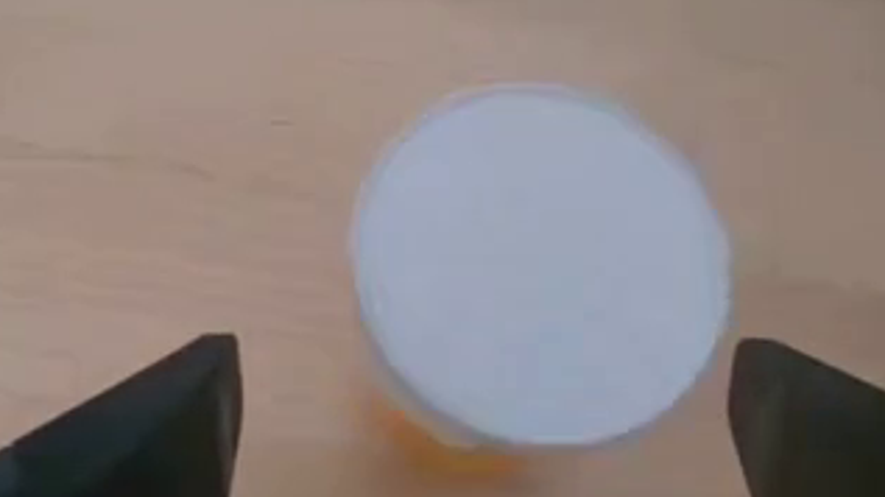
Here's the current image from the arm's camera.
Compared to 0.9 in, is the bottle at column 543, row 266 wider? yes
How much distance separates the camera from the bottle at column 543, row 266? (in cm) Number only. 11.2
